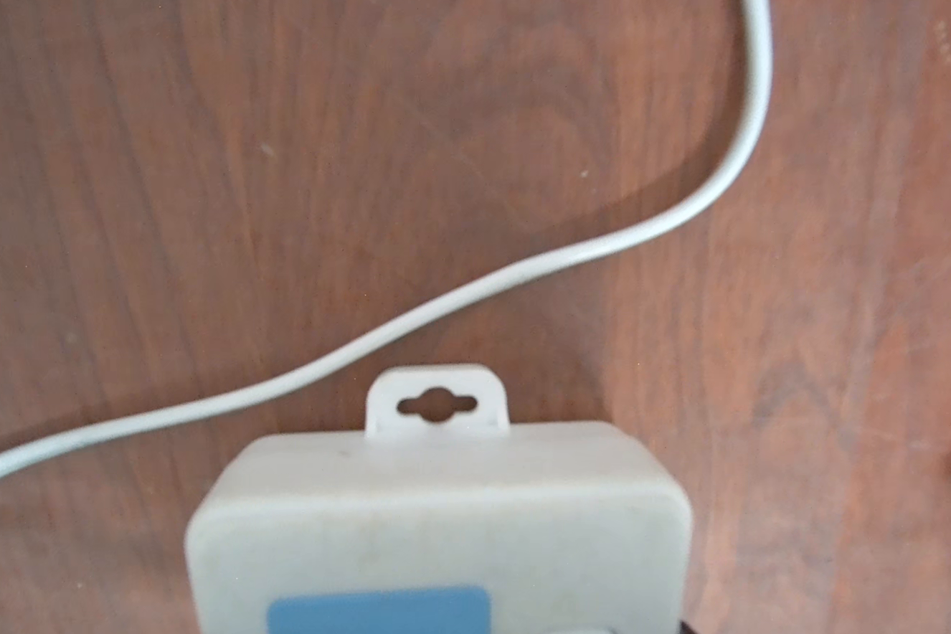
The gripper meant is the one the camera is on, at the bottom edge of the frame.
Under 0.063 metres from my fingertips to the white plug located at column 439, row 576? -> Yes
